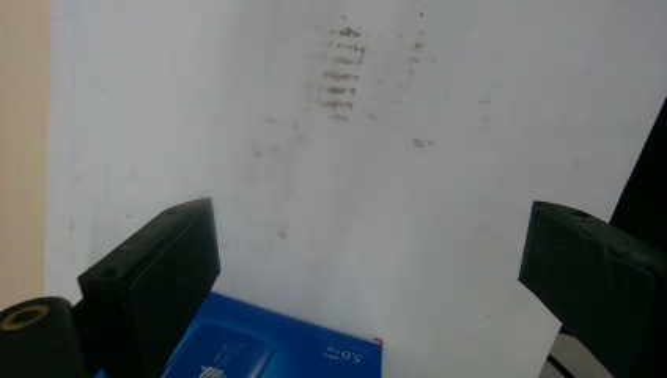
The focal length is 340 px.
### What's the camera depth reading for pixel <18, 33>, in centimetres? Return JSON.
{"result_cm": 31.2}

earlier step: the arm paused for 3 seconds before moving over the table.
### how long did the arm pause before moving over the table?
it paused for 3 seconds.

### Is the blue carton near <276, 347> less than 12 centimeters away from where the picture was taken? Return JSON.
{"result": false}

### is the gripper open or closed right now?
it's open

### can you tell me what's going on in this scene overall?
the camera looks down at a white surface with dark smudges on it, and a strip of light wood colour runs along the left. a blue box with white printing pokes in at the bottom, between two black gripper fingers. there's also a dark area on the right and a bit of black cable in the lower right.

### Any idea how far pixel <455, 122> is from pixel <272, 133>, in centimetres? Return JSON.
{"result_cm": 15.1}

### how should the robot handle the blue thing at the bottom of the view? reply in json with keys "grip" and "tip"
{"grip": "gentle but firm, on two opposite sides", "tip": "line the jaws up with its edges first and don't squeeze hard enough to dent it"}

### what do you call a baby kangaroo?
a baby kangaroo is called a joey.

